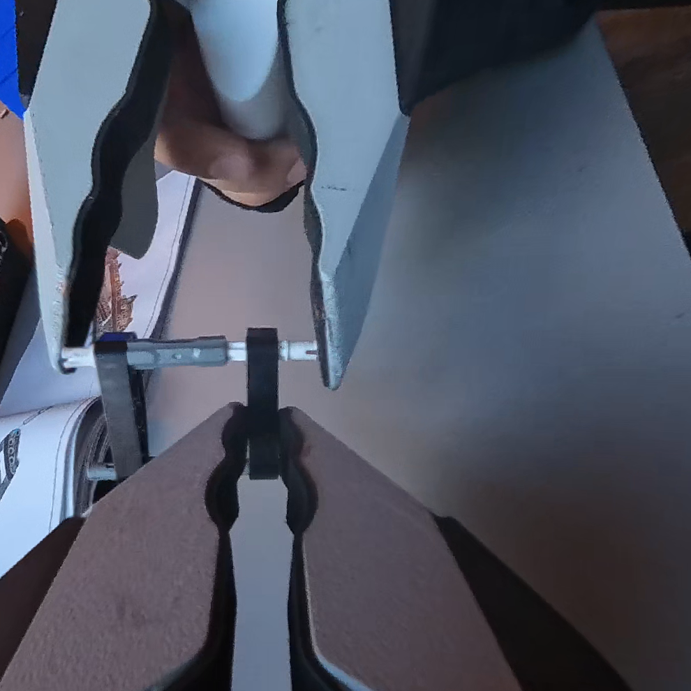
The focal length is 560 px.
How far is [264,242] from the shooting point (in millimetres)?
302

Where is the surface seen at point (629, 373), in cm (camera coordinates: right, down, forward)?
(7.8, 1.0, 17.4)

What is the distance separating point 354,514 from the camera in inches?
3.67

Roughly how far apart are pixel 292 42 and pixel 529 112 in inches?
5.69

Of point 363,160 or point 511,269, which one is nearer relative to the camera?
point 363,160

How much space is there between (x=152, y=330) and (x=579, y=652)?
0.27 meters

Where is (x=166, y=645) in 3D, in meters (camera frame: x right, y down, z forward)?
(-0.023, 0.038, 0.064)

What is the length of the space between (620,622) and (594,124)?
0.593ft

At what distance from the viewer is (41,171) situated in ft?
0.46

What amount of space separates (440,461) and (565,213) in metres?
0.10

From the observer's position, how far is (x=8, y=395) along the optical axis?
33.1 centimetres

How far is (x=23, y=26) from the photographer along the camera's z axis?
14.8 centimetres

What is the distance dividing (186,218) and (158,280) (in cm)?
4.7

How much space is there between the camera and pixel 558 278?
8.09 inches

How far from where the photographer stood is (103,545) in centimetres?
8.0

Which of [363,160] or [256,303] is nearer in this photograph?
[363,160]

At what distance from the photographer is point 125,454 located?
13.9cm

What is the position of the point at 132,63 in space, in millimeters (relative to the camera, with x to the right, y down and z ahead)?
(-53, -66, 146)

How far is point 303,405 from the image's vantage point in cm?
22.1

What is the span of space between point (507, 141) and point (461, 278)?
0.225 feet

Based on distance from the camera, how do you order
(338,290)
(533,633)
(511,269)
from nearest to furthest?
(533,633), (338,290), (511,269)

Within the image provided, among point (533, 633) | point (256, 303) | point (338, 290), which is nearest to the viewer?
point (533, 633)

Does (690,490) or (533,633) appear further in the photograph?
(690,490)
